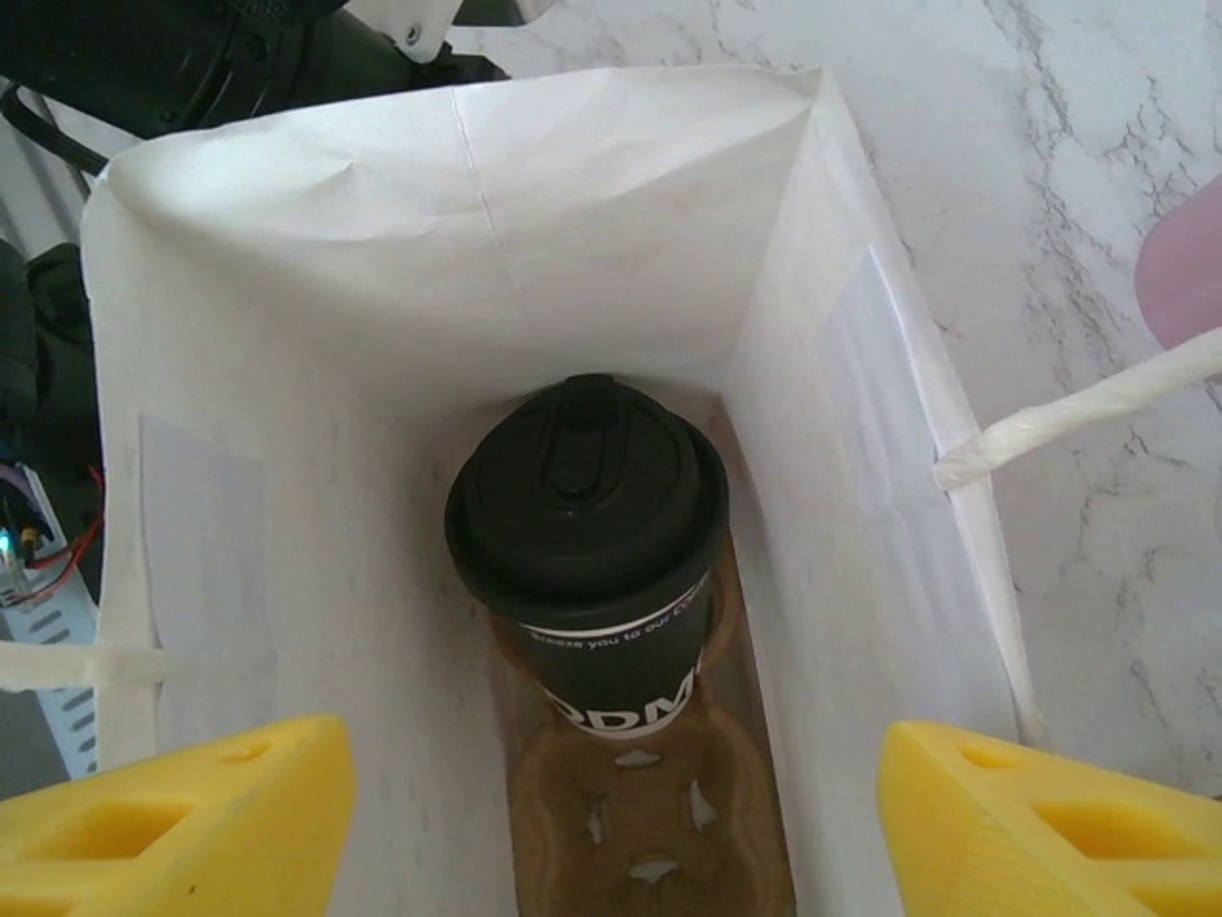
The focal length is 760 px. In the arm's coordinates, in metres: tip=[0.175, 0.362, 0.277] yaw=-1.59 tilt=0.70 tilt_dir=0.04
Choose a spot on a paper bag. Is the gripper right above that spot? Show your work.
Paper bag: at (478, 172)
Spot straight below the gripper: (643, 688)
Gap right in the picture ≈ -0.024 m
Gap up in the picture ≈ 0.091 m
Picture right, in the arm's axes = (cos(yaw), sin(yaw)) = (cos(-1.59), sin(-1.59)) = (-0.019, -1.000)
Picture up, in the arm's axes = (-sin(yaw), cos(yaw)) = (1.000, -0.019)
Move = gap right × picture right + gap up × picture up = -0.024 × (-0.019, -1.000) + 0.091 × (1.000, -0.019) = (0.091, 0.022) m
Goal = tip + move = (0.175, 0.362) + (0.091, 0.022) = (0.266, 0.384) m
Distance to move = √(0.091² + 0.022²) = 0.094 m
Lined up (within 0.02 m)? 0.094 ≥ 0.02, so no
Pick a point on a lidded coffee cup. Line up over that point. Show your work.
Lidded coffee cup: at (589, 526)
Spot straight below the gripper: (643, 688)
Gap right in the picture ≈ -0.014 m
Gap up in the picture ≈ 0.047 m
Picture right, in the arm's axes = (cos(yaw), sin(yaw)) = (cos(-1.59), sin(-1.59)) = (-0.019, -1.000)
Picture up, in the arm's axes = (-sin(yaw), cos(yaw)) = (1.000, -0.019)
Move = gap right × picture right + gap up × picture up = -0.014 × (-0.019, -1.000) + 0.047 × (1.000, -0.019) = (0.047, 0.013) m
Goal = tip + move = (0.175, 0.362) + (0.047, 0.013) = (0.222, 0.375) m
Distance to move = √(0.047² + 0.013²) = 0.049 m
Lined up already (within 0.02 m)? 0.049 ≥ 0.02, so no
